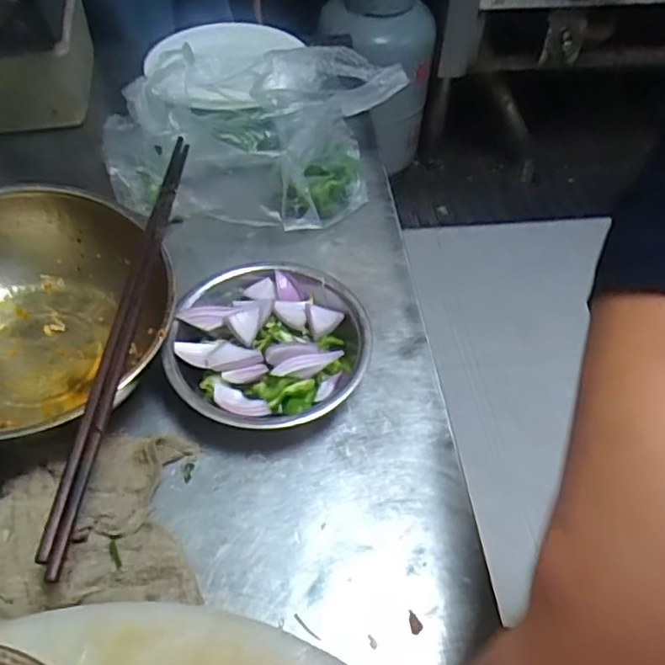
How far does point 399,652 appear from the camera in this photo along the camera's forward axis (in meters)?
0.42

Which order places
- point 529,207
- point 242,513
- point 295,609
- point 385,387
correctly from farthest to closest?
1. point 529,207
2. point 385,387
3. point 242,513
4. point 295,609

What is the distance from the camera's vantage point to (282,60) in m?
0.69

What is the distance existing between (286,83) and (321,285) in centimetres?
25.5

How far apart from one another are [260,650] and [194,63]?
62.1 cm

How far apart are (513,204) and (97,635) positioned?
195.3cm

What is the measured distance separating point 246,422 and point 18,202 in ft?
0.93

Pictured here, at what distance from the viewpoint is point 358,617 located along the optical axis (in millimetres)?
426

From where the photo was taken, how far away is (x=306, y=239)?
2.187 ft

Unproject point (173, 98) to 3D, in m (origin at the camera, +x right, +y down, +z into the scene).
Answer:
(-0.183, -0.271, 0.726)

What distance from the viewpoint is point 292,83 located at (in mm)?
686

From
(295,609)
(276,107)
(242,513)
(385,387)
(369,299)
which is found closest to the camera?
(295,609)

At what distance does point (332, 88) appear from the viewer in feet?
2.35

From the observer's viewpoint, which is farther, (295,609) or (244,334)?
(244,334)

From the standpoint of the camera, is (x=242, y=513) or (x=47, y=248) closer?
(x=242, y=513)

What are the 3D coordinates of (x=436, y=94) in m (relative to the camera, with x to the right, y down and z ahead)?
(0.307, -0.701, 1.853)

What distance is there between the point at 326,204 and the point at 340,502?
1.062ft

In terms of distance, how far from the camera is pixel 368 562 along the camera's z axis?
0.46 meters

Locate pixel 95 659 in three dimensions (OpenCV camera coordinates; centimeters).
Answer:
(-12.4, 17.2, 33.0)

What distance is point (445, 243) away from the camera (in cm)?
186.0

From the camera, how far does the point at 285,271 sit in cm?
58.0

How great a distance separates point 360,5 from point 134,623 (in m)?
1.60

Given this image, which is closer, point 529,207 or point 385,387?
point 385,387
